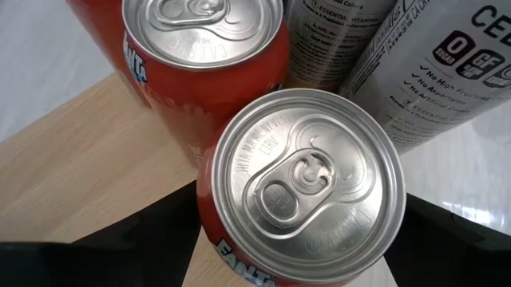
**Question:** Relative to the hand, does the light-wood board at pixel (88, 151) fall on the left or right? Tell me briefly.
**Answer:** My answer: left.

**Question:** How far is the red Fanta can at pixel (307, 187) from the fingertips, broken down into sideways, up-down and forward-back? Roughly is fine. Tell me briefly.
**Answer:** Looks like 4 mm to the right, 21 mm up and 34 mm back.

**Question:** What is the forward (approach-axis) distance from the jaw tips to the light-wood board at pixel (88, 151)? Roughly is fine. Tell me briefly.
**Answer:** 77 mm ahead.

